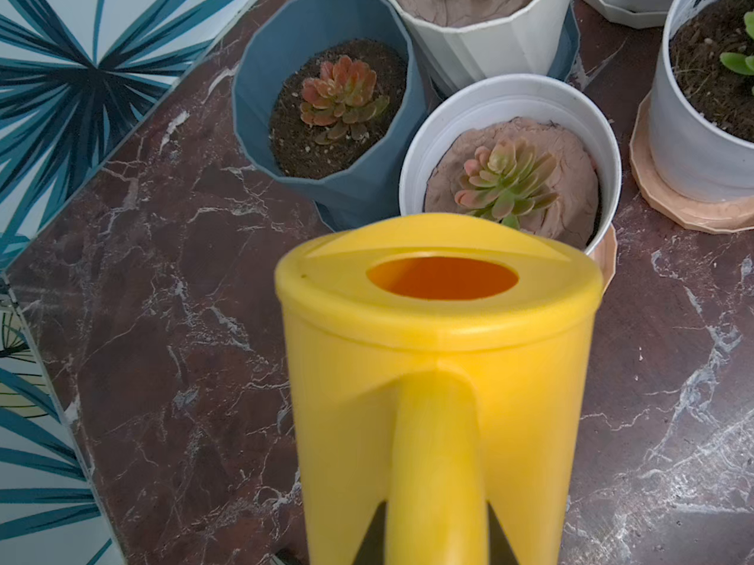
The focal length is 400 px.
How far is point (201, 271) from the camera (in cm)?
42.7
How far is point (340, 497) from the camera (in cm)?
10.2
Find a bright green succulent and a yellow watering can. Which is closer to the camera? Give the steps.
Bright green succulent: at (505, 194), depth ≈ 24.1 cm
Yellow watering can: at (438, 310), depth ≈ 8.3 cm
Comparison: 8.3 < 24.1
Closer: yellow watering can
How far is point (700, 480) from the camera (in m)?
0.296
